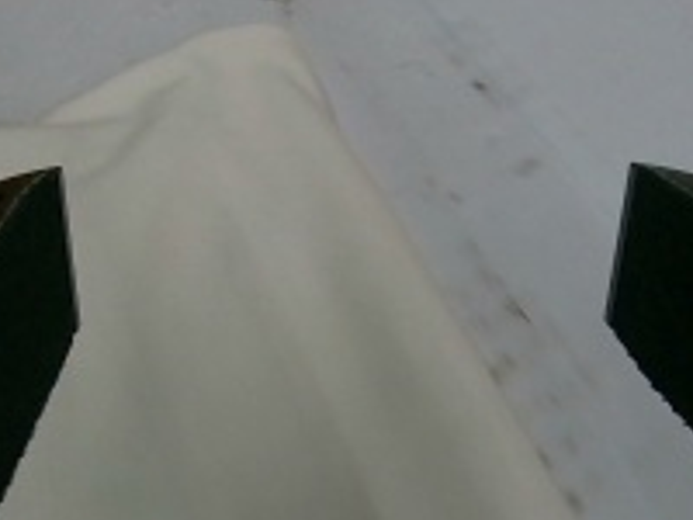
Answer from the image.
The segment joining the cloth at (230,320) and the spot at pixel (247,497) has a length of 1.8 inches.
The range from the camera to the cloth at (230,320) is 7.7 inches.
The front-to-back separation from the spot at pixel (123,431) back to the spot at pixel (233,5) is 2.7 inches.
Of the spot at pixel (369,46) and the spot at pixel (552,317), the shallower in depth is the spot at pixel (552,317).
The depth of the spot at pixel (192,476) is 7.0 inches.
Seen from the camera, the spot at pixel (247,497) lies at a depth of 6.9 inches.
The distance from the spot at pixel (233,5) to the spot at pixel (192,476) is 6.1 inches.
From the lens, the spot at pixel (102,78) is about 9.2 inches away.
